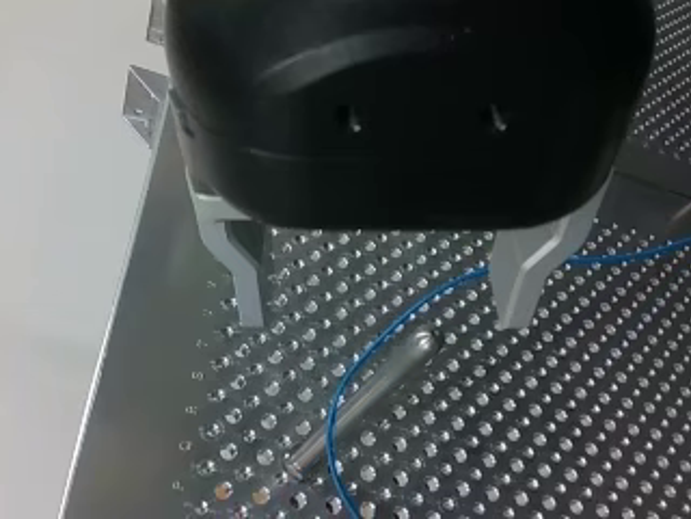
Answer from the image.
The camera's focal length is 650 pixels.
Q1. Between pixel column 130, row 450 and the metal post seen at column 366, row 394, how far is it? No need to be exact.
A1. 14 cm

Q2. Camera-wise, pixel column 279, row 295 or the metal post seen at column 366, row 394, which is closer?
A2. the metal post seen at column 366, row 394

Q3. Depth to pixel column 640, row 141, please. No need to be exact.
A3. 67 cm

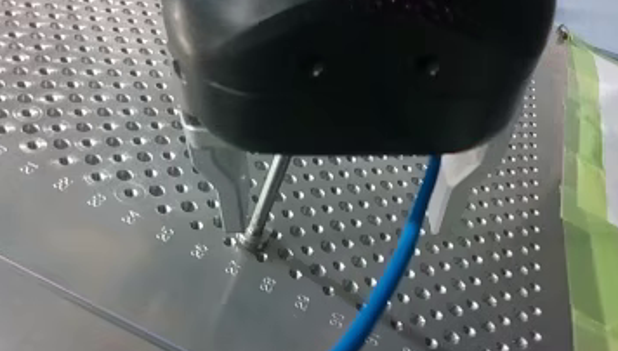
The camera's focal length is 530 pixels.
Q4. Between pixel column 309, row 172 and the thin upright post seen at column 266, row 204, how far is it? No need to be exact.
A4. 8 cm

Q5. Camera-wise, pixel column 280, row 261 or pixel column 118, row 341, which is closer?
A5. pixel column 118, row 341

Q6. Depth to the thin upright post seen at column 266, row 204, please. No need to be exact.
A6. 27 cm

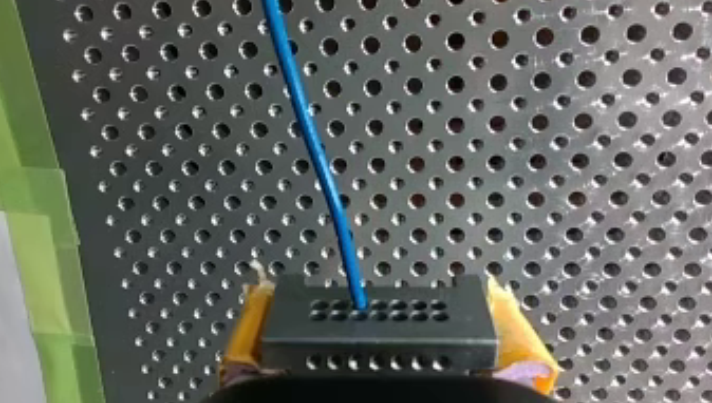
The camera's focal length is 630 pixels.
Q7. Between pixel column 681, row 391 and pixel column 544, row 304, how far is it? No need to be exact.
A7. 10 cm

Q8. Camera-wise, pixel column 155, row 315 or pixel column 315, row 53, which is closer?
A8. pixel column 315, row 53

Q9. Depth to pixel column 544, row 304, please. No need to be exact.
A9. 34 cm

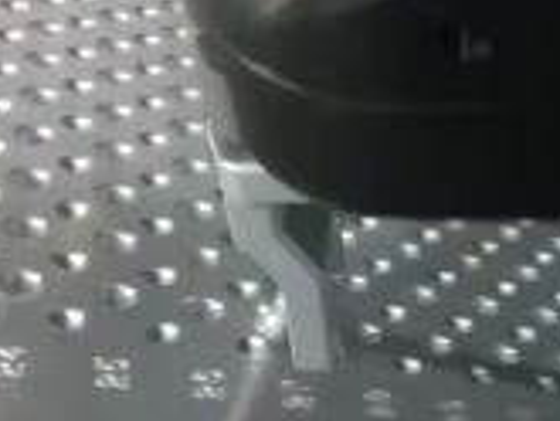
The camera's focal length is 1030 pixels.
Q10. Between pixel column 15, row 371 and pixel column 147, row 45, how far is it? No need to be exact.
A10. 16 cm

Q11. Camera-wise, pixel column 164, row 79 or pixel column 8, row 218, which is closer?
A11. pixel column 8, row 218

Q12. Depth to pixel column 388, row 395, please. No need to be exact.
A12. 24 cm

